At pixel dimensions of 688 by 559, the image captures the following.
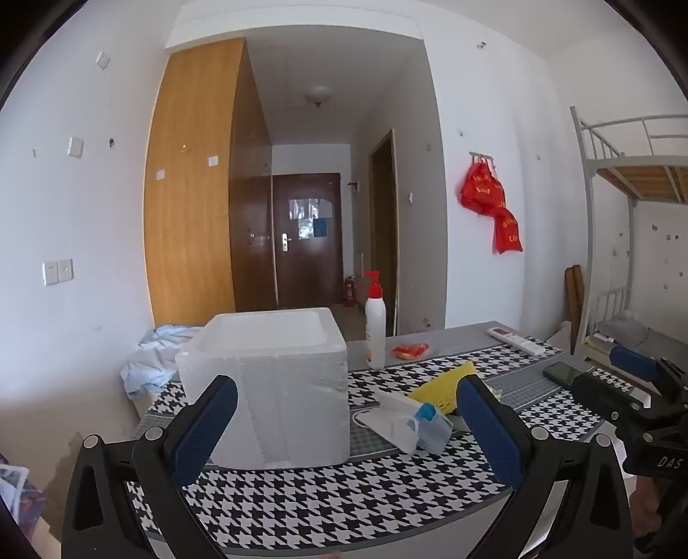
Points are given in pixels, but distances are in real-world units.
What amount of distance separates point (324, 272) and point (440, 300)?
2.620 m

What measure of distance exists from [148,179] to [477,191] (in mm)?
1998

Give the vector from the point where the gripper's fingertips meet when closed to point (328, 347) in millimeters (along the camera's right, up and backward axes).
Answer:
(-17, -12, -126)

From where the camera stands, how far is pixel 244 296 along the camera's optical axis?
1740 millimetres

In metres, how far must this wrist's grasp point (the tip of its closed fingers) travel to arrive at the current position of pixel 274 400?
0.153

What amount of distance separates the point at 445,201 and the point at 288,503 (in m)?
1.619

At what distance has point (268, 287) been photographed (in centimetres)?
301.5

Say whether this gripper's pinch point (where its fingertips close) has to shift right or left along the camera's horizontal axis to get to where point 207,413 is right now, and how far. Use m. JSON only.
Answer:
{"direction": "left", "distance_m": 0.050}

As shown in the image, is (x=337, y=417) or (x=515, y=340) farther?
(x=515, y=340)

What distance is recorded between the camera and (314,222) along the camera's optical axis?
3.860 metres

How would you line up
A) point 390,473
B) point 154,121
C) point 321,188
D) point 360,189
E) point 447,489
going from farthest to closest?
point 321,188
point 360,189
point 154,121
point 390,473
point 447,489

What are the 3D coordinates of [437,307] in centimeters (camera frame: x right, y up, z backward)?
(60.8, -5.6, -168.2)

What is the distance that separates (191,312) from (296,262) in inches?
102.69

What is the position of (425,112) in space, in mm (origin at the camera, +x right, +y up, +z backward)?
(553, 1299, -1440)

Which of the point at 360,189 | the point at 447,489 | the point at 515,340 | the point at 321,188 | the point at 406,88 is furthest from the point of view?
the point at 321,188

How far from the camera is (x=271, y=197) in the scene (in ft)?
11.995

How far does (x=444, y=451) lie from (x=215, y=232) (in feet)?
4.865

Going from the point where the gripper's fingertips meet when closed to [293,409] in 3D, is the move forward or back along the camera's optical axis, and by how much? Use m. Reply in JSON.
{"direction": "forward", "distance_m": 0.122}

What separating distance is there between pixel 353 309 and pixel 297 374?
3572 mm

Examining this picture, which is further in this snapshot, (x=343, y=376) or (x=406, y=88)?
(x=406, y=88)

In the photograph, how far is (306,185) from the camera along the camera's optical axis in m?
3.716

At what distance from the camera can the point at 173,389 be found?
1.421 ft

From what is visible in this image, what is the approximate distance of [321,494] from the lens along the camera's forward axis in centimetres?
23.6

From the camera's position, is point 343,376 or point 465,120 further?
point 465,120

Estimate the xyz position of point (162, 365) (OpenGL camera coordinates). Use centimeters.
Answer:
(-86.3, -31.3, -100.1)

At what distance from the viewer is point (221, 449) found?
0.823ft

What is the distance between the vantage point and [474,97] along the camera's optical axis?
129.8 centimetres
